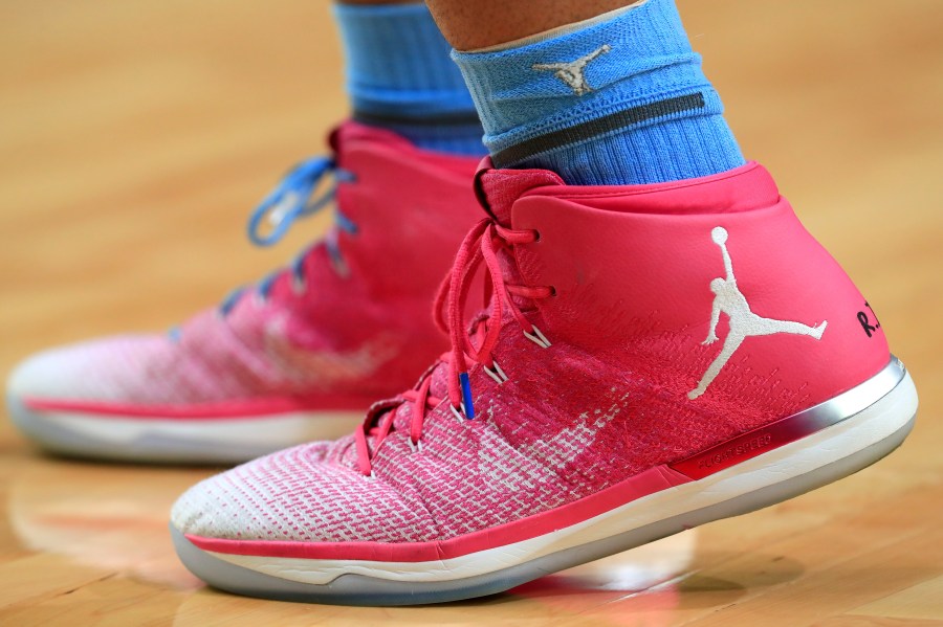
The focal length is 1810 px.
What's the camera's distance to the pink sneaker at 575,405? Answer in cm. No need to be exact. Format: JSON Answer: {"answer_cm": 74}
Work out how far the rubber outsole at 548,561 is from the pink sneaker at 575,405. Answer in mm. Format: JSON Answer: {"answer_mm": 66}
